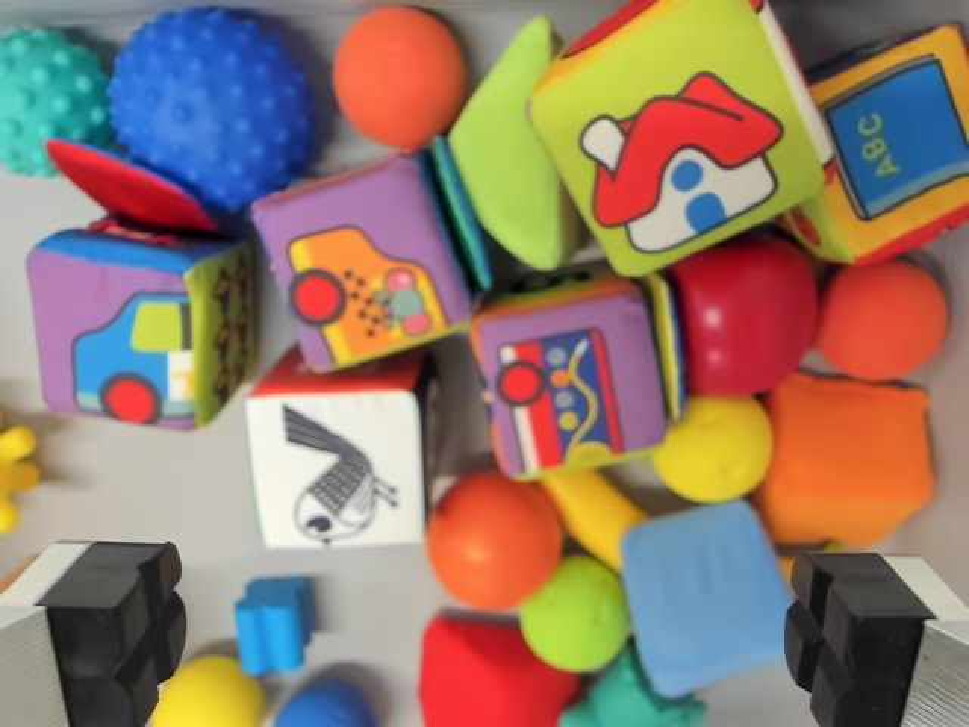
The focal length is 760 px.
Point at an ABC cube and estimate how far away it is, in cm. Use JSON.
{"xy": [894, 137], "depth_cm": 31.3}
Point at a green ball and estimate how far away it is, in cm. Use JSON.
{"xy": [576, 614], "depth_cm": 40.1}
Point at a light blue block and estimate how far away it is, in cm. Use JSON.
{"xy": [704, 595], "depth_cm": 37.7}
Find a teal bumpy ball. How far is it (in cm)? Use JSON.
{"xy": [46, 91], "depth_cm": 32.8}
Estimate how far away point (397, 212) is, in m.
0.32
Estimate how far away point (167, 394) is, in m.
0.34
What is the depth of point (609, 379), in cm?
34.2
